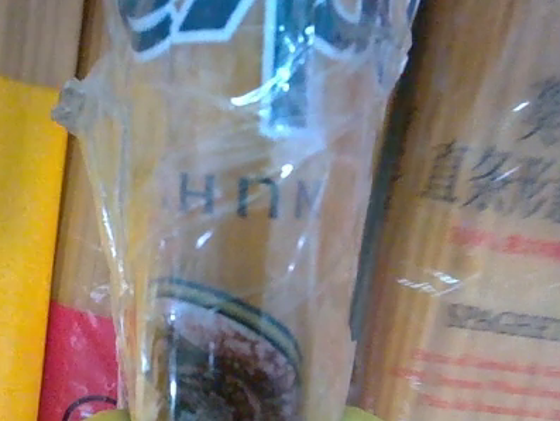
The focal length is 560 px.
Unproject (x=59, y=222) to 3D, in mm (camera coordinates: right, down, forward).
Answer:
(-56, 3, 135)

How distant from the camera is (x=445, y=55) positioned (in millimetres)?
132

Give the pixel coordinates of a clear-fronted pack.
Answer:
(240, 250)

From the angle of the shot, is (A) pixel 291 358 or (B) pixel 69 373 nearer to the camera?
(A) pixel 291 358

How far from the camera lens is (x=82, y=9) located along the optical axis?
0.411 ft

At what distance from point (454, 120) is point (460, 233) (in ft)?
0.087

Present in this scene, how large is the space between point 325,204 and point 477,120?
0.294ft

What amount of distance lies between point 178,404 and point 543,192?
4.44 inches

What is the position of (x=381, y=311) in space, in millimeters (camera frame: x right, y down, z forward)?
(25, 26, 143)

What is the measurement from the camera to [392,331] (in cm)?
14.1

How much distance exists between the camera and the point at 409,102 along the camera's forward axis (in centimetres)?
14.1

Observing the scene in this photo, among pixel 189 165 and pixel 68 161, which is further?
pixel 68 161

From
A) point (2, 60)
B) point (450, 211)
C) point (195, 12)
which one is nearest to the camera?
point (195, 12)

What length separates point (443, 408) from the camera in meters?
0.141

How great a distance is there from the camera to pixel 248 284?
54 millimetres

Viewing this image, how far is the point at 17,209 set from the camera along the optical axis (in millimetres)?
121

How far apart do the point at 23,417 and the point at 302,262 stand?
0.369ft

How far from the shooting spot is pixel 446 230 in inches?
5.40
